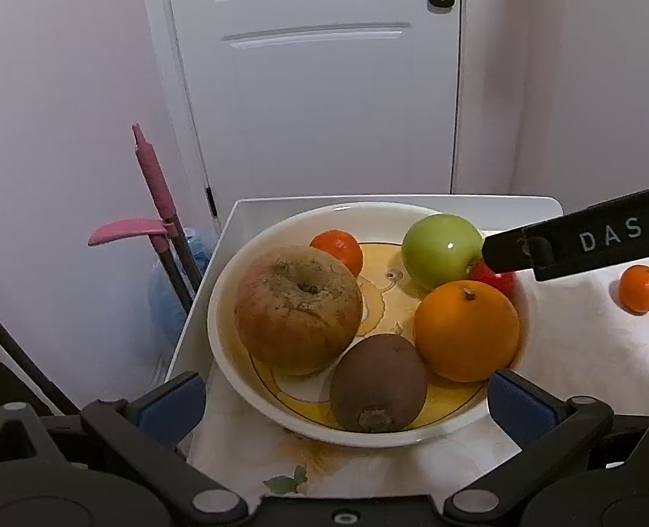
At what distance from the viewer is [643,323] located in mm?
261

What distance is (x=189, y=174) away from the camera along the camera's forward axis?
4.333ft

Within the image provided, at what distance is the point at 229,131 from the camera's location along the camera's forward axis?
122.9 cm

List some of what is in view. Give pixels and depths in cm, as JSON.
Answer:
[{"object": "tangerine", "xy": [640, 287], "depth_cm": 26.0}]

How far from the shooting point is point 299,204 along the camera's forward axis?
346mm

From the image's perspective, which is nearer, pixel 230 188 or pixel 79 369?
pixel 79 369

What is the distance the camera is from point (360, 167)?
1.284 metres

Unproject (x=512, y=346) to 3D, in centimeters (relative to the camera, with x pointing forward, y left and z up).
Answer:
(21.7, -10.0, -4.4)

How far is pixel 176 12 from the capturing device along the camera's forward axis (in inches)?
39.27

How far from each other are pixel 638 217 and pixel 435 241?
0.546 feet

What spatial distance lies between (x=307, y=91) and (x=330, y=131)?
139 mm

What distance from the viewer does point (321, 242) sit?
0.298 metres

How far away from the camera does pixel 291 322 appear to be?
21.3 centimetres

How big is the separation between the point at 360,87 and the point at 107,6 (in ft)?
2.272

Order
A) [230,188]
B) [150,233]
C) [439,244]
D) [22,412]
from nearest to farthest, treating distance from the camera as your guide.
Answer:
[22,412]
[439,244]
[150,233]
[230,188]

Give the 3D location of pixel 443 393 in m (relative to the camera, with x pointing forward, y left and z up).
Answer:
(0.234, -0.066, -0.073)

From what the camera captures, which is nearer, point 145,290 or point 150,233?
point 150,233

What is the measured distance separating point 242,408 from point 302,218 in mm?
150
